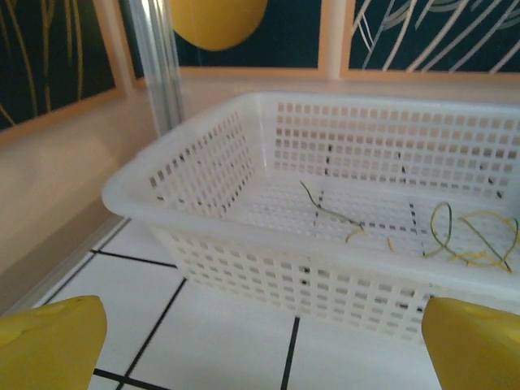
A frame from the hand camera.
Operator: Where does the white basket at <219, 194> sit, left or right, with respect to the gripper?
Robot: Hmm, left.
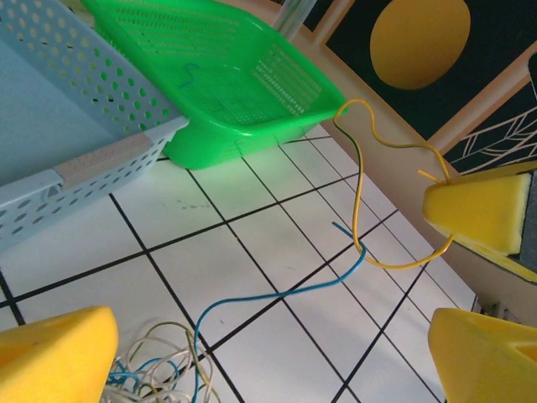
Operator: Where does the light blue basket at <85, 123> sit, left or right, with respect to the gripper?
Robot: Hmm, left.
